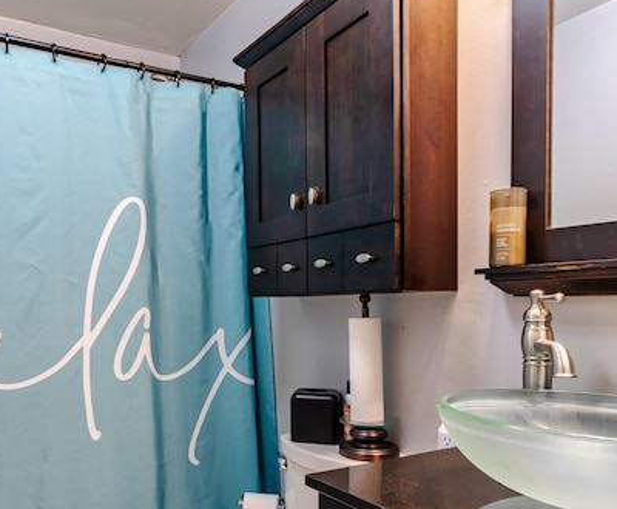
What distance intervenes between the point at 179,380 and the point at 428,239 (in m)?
0.96

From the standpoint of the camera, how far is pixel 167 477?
171 centimetres

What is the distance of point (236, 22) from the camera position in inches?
89.5

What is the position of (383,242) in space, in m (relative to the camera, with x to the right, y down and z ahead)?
(0.15, -0.02, 1.17)

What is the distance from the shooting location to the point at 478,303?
1206 millimetres

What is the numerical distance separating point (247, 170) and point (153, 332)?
57 centimetres

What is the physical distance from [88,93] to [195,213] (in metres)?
0.45

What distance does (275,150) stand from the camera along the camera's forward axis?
1.57 m

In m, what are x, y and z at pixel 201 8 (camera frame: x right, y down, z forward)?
(-0.42, -0.96, 2.35)

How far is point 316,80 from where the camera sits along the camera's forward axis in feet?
4.57

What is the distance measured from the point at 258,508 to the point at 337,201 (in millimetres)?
958

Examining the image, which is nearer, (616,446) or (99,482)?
(616,446)

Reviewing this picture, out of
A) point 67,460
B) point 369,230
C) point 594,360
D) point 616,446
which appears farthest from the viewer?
point 67,460

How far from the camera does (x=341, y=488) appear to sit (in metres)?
0.79

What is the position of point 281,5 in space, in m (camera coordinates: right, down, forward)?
(-0.09, -0.82, 1.98)

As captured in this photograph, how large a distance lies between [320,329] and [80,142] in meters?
0.89

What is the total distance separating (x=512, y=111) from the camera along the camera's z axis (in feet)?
3.78

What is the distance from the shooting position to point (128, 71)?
69.2 inches

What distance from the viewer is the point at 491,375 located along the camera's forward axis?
1162 mm

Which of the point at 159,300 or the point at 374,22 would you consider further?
the point at 159,300

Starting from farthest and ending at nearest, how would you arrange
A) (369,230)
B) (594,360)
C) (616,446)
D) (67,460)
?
(67,460) > (369,230) > (594,360) > (616,446)

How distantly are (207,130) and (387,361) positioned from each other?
0.97m

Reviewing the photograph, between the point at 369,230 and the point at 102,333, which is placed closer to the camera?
the point at 369,230
